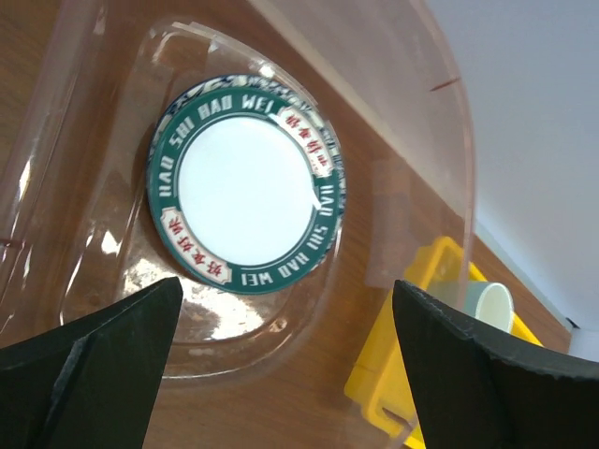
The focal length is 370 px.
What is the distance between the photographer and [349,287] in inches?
17.96

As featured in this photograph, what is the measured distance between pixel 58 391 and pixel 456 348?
0.09m

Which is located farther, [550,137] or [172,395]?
[550,137]

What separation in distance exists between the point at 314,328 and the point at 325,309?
26 millimetres

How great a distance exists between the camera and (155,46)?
1.096 feet

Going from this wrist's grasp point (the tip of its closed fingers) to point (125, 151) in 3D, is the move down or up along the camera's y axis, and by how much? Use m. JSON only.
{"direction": "up", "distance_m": 0.092}

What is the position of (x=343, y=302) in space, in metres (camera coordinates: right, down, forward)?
(0.046, 0.093, 0.450)

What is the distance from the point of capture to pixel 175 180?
32.1cm

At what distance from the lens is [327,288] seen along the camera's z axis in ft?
1.43

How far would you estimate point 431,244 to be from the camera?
351 mm

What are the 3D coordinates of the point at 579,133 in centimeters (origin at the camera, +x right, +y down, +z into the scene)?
(29.9, -10.3, 39.4)

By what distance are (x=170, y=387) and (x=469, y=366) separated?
1.057 ft

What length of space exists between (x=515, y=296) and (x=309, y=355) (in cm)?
46.7

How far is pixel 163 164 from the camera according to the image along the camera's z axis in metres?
0.31

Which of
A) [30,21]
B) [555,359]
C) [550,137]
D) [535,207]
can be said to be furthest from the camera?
[535,207]

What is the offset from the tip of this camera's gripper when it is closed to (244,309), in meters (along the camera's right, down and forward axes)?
(-0.054, 0.060, 0.228)

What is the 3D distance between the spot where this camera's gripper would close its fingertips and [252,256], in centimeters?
22.1

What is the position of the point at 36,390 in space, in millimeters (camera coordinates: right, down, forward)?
(-51, 31, 68)

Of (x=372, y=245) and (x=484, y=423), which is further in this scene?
(x=372, y=245)

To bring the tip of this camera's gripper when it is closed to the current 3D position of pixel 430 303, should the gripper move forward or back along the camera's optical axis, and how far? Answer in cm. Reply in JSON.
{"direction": "back", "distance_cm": 3.5}

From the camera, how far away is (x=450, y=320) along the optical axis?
3.90 inches

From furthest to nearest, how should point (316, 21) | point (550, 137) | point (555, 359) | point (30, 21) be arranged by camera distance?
point (550, 137) > point (316, 21) > point (30, 21) > point (555, 359)

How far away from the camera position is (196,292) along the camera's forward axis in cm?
34.9

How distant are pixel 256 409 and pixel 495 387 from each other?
36.2 centimetres

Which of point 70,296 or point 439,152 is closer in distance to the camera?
point 70,296

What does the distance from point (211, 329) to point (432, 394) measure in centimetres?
28.9

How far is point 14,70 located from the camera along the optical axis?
0.28 meters
